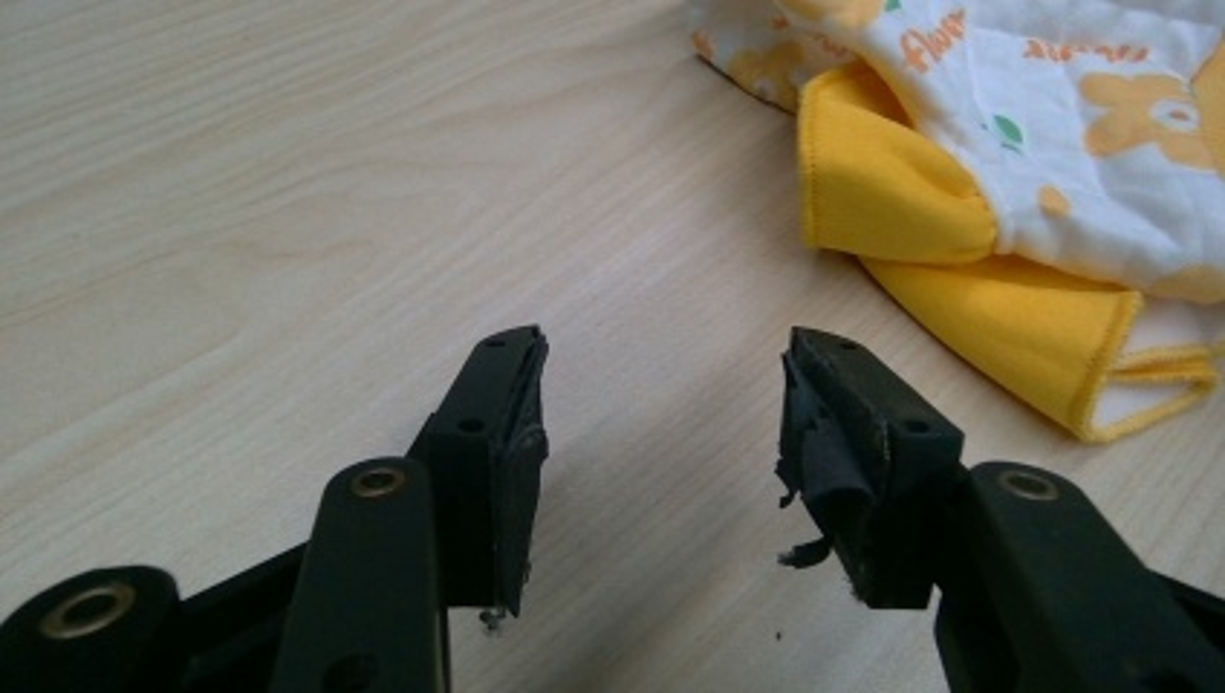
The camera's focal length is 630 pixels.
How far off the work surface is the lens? 4.6 inches
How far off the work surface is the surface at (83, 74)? 0.0 inches
